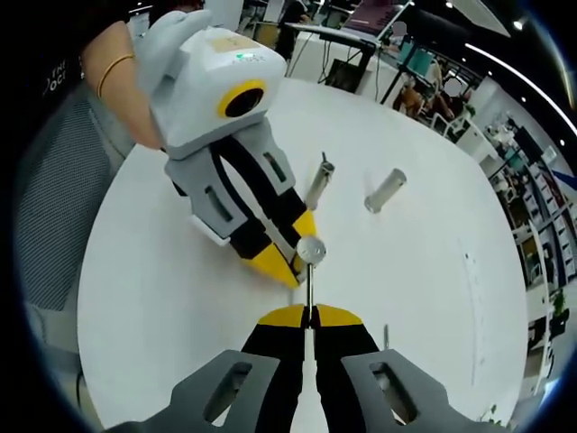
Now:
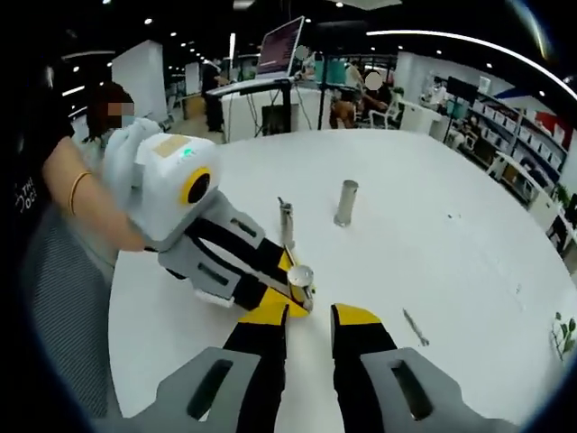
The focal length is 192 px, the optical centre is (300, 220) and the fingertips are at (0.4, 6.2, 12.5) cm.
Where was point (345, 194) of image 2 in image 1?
[389, 182]
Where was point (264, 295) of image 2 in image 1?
[264, 249]
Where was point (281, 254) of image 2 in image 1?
[301, 213]
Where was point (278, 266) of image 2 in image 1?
[292, 225]
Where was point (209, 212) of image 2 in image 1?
[244, 135]
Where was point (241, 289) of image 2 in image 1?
[242, 232]
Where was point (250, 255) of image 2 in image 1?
[268, 199]
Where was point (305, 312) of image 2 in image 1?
[295, 282]
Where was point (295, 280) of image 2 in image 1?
[303, 253]
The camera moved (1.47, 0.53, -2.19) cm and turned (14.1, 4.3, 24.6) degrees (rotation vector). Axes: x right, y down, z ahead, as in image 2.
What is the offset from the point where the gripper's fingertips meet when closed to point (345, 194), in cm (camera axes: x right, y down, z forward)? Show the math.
Same point in image 1: (389, 182)
Lens distortion: too large to triangulate
Depth ≈ 23.4 cm
Right of the camera = (x - centre x) × depth / focal length = (345 - 300) × 23.4 / 192 = 5.5 cm
Down from the camera = (y - centre y) × depth / focal length = (194 - 220) × 23.4 / 192 = -3.2 cm
Offset = (right, down, depth) - fingertips = (5.5, -3.2, 23.4) - (0.4, 6.2, 12.5) = (5.1, -9.4, 10.9) cm
Between the fingers? no
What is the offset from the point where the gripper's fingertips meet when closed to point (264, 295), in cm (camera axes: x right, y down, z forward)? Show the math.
Same point in image 1: (264, 249)
Lens distortion: too large to triangulate
Depth ≈ 13.8 cm
Right of the camera ≈ -2.8 cm
Down from the camera ≈ 5.8 cm
Offset = (right, down, depth) - fingertips = (-2.8, 5.8, 13.8) - (0.4, 6.2, 12.5) = (-3.2, -0.4, 1.3) cm
Between the fingers? maybe
